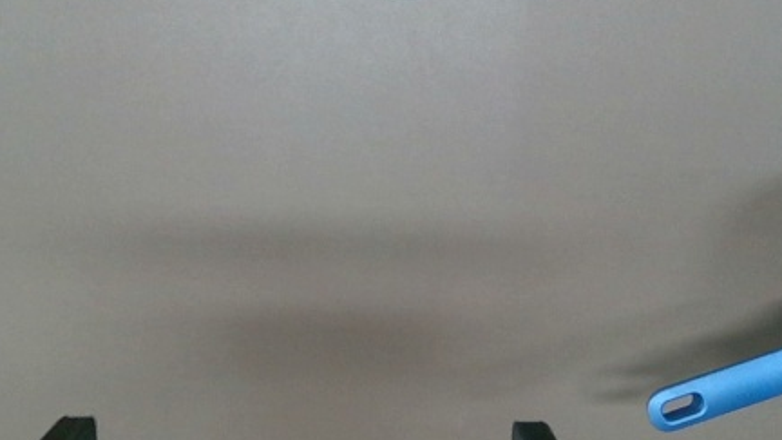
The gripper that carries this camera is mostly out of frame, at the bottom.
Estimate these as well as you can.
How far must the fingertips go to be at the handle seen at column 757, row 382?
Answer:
40 centimetres
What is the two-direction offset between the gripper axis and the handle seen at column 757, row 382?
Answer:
27 centimetres right, then 10 centimetres down
